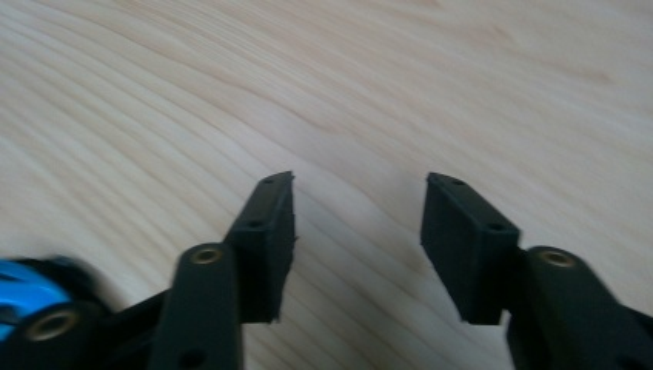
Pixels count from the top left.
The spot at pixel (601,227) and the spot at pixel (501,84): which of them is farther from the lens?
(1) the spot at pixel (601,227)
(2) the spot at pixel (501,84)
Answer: (2) the spot at pixel (501,84)
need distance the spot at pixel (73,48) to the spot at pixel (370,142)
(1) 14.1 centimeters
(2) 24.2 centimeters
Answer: (1) 14.1 centimeters
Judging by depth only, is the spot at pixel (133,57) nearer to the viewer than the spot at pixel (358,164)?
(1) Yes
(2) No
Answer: (2) No
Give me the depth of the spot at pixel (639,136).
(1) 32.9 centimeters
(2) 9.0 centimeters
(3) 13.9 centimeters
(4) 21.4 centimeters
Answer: (3) 13.9 centimeters
